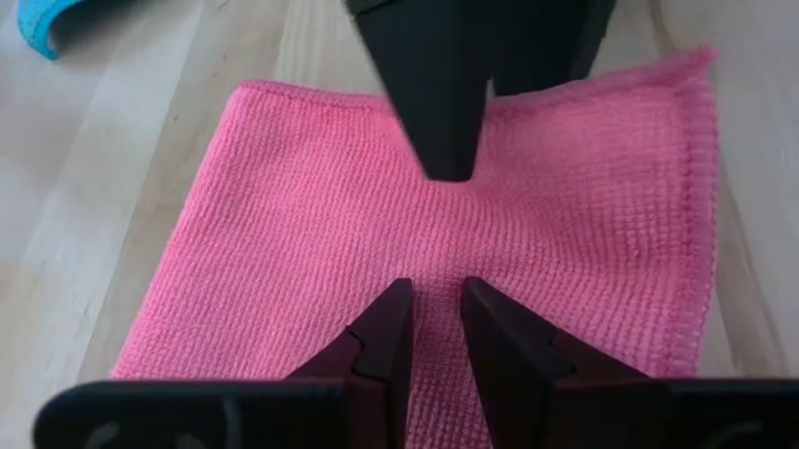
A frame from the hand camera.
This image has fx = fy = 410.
| TCP approach offset of the pink towel at (317,218) | 0.03 m |
| jaw alignment to the pink towel at (317,218) | 0.04 m left, 0.01 m up |
